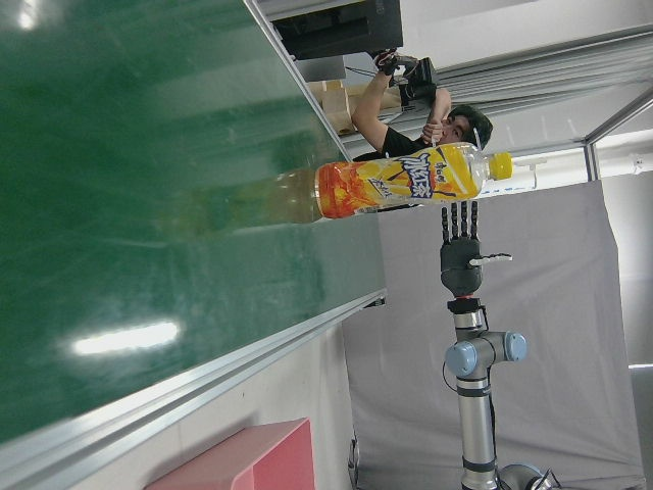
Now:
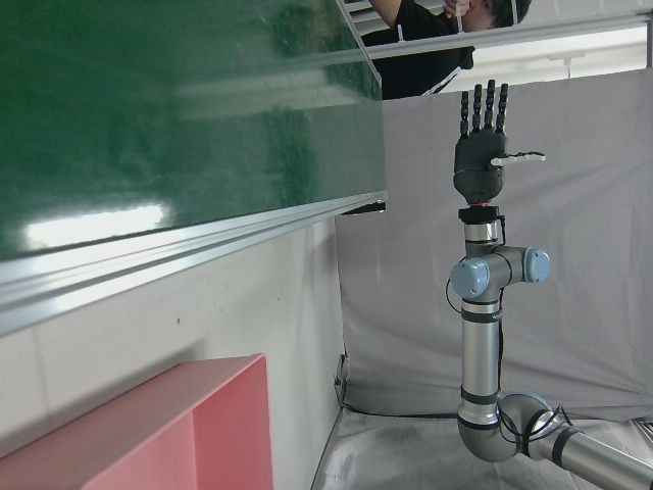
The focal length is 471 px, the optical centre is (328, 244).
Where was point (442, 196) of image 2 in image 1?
[432, 291]
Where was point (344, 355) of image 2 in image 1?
[354, 440]
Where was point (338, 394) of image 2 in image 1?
[351, 477]
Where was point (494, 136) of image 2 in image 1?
[470, 241]
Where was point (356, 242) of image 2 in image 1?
[361, 333]
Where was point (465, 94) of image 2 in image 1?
[444, 209]
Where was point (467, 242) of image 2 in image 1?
[457, 329]
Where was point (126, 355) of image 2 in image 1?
[216, 417]
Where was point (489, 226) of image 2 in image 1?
[473, 314]
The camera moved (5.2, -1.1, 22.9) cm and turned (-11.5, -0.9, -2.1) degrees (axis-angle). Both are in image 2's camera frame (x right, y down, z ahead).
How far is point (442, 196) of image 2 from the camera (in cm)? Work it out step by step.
Same point in image 1: (432, 291)
Lens distortion: small
Corrected for the turn = (432, 291) rotated by (11.5, 0.9, 2.1) degrees = (440, 200)
Disparity in y = 200 - 196 = 4 px, too small to triangulate
Depth by eye ≈ 142.6 cm
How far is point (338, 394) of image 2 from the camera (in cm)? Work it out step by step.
Same point in image 1: (351, 477)
Lens distortion: small
Corrected for the turn = (351, 477) rotated by (11.5, 0.9, 2.1) degrees = (350, 370)
Disparity in y = 370 - 394 = -24 px
Pixels from centre = 370 - 244 = 126 px
Depth = (focal length * move down - pixels from centre * move ahead) / disparity = (471 * (-1.1) - 126 * 22.9) / (-24) = (-518.1 - 2885.4) / (-24) = -3403.5 / (-24) = 141.8 cm
